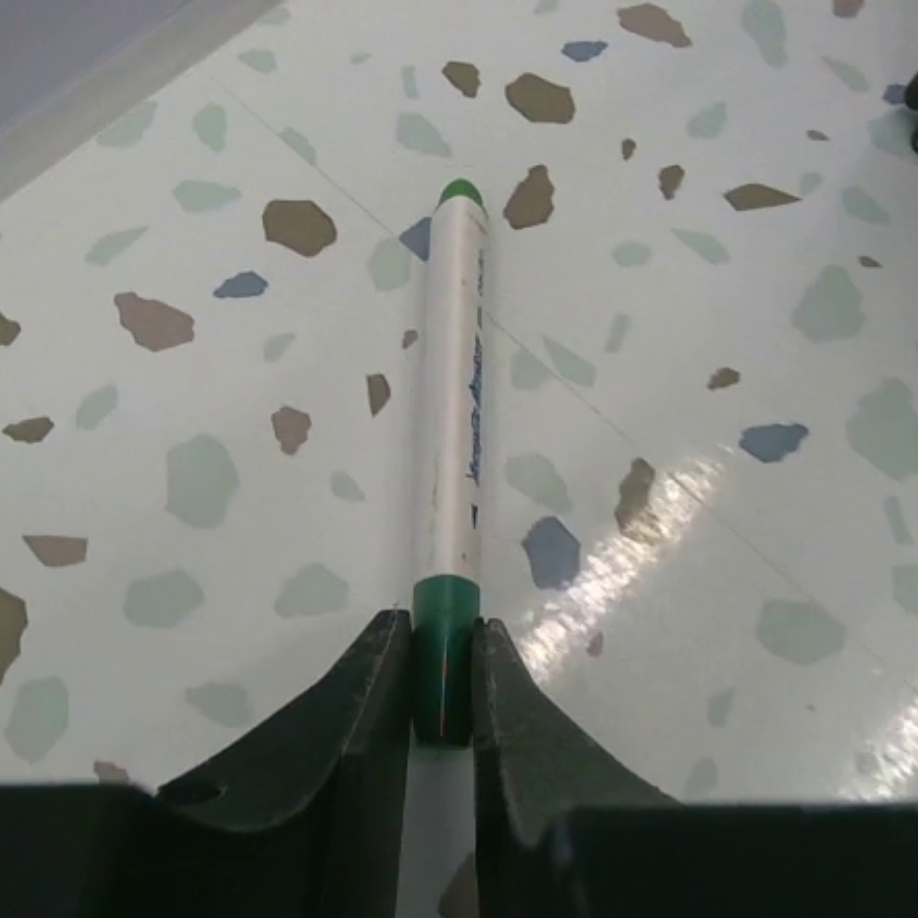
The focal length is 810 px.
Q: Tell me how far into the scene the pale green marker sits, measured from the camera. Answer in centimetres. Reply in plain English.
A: Close to 15.4cm.
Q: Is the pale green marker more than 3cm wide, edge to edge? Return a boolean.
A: false
